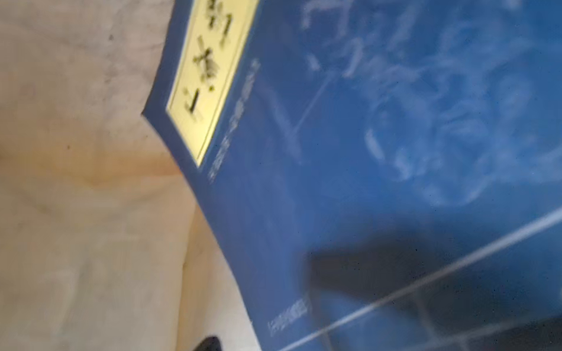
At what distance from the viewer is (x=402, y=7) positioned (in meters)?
0.065

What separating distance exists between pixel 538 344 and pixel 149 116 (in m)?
0.166

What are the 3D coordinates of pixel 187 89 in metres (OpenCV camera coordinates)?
(-0.031, -0.029, 0.149)

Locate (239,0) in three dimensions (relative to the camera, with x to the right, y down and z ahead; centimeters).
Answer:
(-1.0, -4.4, 10.7)

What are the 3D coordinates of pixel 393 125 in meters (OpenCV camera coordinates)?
(0.023, -0.009, 0.077)

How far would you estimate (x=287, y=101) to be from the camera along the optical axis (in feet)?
0.343

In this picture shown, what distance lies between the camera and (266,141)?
0.119 meters

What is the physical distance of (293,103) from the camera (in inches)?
4.03

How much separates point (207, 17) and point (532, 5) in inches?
3.80

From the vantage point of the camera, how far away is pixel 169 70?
15.7cm

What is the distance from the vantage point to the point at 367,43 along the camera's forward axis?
7.5cm

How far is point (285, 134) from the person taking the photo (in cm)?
11.0

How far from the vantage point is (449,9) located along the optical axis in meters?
0.058

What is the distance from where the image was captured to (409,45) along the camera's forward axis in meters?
0.067
